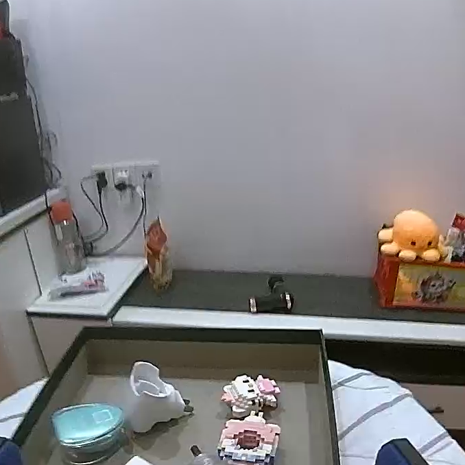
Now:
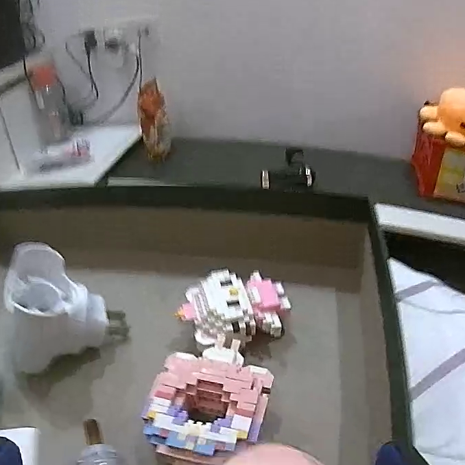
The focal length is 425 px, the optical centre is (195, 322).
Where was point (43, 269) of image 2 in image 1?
[147, 375]
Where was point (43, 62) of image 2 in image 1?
[62, 198]
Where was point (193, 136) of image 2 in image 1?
[190, 267]
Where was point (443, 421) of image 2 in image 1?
[364, 441]
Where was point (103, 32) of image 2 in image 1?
[113, 174]
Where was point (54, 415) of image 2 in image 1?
[156, 453]
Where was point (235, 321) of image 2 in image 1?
[253, 399]
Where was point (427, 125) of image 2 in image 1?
[384, 247]
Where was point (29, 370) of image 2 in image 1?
[140, 430]
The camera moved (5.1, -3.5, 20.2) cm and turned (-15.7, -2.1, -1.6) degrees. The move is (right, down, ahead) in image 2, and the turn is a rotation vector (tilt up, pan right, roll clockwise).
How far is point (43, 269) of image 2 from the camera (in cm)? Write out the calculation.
In image 1: (147, 375)
Lens distortion: too large to triangulate
Estimated depth ~ 21.7 cm
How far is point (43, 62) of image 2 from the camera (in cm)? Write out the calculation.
In image 1: (62, 198)
Lens distortion: too large to triangulate
Estimated depth ~ 106.0 cm
